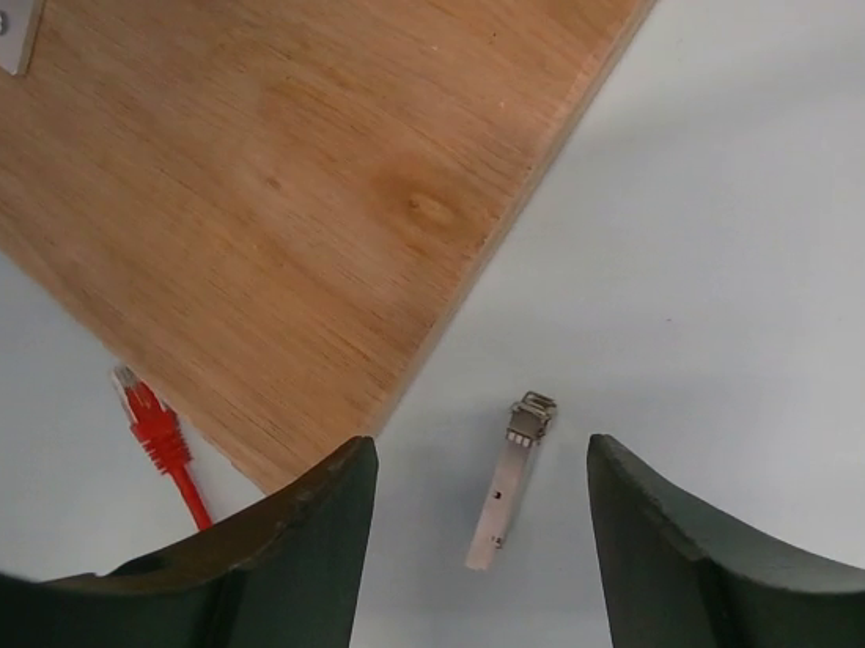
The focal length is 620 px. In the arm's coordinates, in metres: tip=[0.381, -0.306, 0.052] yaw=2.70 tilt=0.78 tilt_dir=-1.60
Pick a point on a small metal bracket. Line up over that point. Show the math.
Small metal bracket: at (533, 412)
Where the gripper would land: (519, 427)
Offset right in the image ≈ 0.005 m
Offset up in the image ≈ 0.004 m
Image right, in the arm's axes = (cos(yaw), sin(yaw)) = (cos(2.70), sin(2.70)) = (-0.904, 0.427)
Image up, in the arm's axes = (-sin(yaw), cos(yaw)) = (-0.427, -0.904)
Move = offset right × image right + offset up × image up = 0.005 × (-0.904, 0.427) + 0.004 × (-0.427, -0.904) = (-0.006, -0.001) m
New position = tip + move = (0.381, -0.306) + (-0.006, -0.001) = (0.375, -0.307) m
Length of the move = √((-0.006)² + (-0.001)²) = 0.006 m
Lined up already (within 0.02 m)? 0.006 < 0.02, so yes
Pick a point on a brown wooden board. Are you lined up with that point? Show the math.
Brown wooden board: at (265, 192)
Where the gripper would land: (519, 427)
Offset right in the image ≈ -0.076 m
Offset up in the image ≈ 0.068 m
Image right, in the arm's axes = (cos(yaw), sin(yaw)) = (cos(2.70), sin(2.70)) = (-0.904, 0.427)
Image up, in the arm's axes = (-sin(yaw), cos(yaw)) = (-0.427, -0.904)
Move = offset right × image right + offset up × image up = -0.076 × (-0.904, 0.427) + 0.068 × (-0.427, -0.904) = (0.040, -0.094) m
New position = tip + move = (0.381, -0.306) + (0.040, -0.094) = (0.421, -0.400) m
Length of the move = √(0.040² + (-0.094)²) = 0.102 m
Lined up (within 0.02 m)? 0.102 ≥ 0.02, so no
